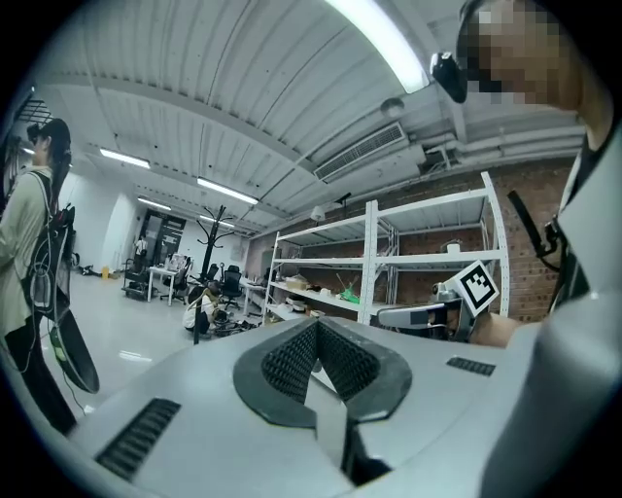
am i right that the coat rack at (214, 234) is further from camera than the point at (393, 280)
No
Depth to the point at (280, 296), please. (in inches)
138.1 inches, roughly.
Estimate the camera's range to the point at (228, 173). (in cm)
Close to 248.6 centimeters.
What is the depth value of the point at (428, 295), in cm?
Looks like 128.7 centimeters.
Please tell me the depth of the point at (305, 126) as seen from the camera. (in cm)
Close to 147.7 centimeters.
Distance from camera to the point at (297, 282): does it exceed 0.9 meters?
Yes
